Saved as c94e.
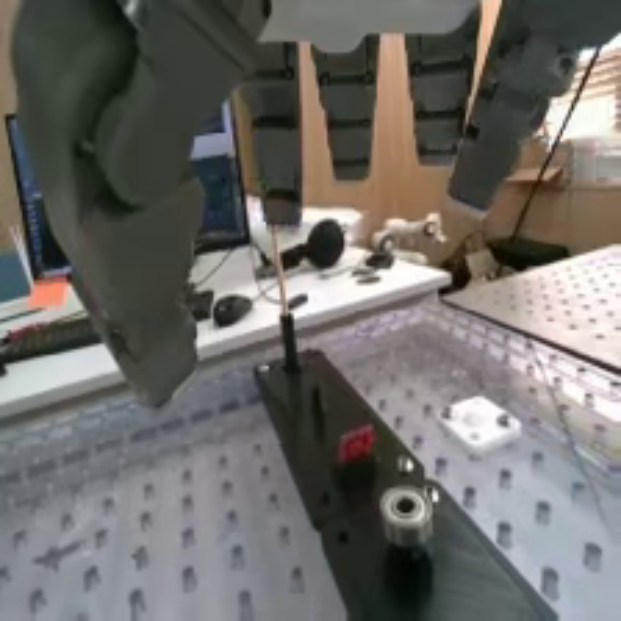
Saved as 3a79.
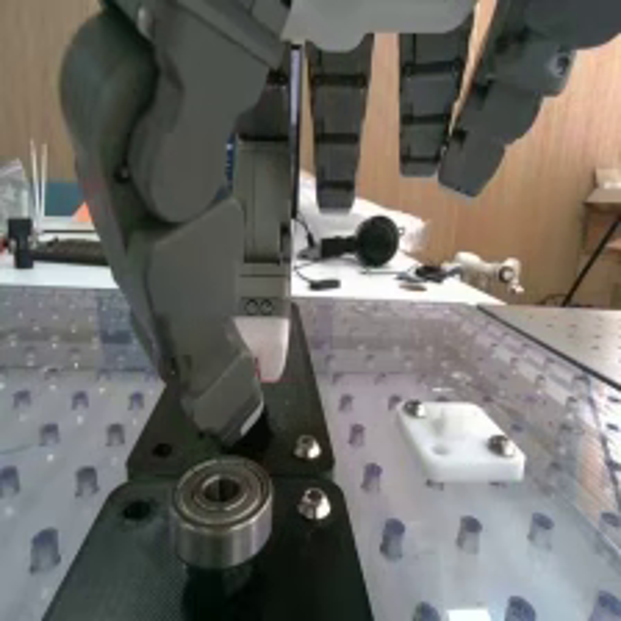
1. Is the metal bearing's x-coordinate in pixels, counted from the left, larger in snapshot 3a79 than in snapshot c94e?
no
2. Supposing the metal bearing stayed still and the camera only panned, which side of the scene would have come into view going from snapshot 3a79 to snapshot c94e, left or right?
left
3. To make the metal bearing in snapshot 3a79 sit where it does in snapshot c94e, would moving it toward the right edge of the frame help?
yes
